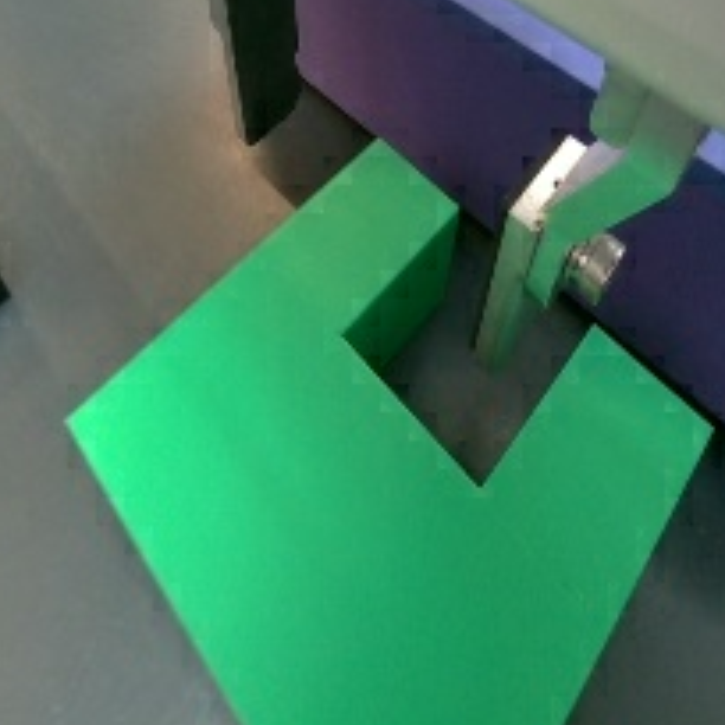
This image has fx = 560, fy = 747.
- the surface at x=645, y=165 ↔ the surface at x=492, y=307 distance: 4.2 centimetres
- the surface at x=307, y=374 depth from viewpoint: 12.4 centimetres
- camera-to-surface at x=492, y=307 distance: 12.0 centimetres
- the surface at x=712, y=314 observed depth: 13.9 centimetres
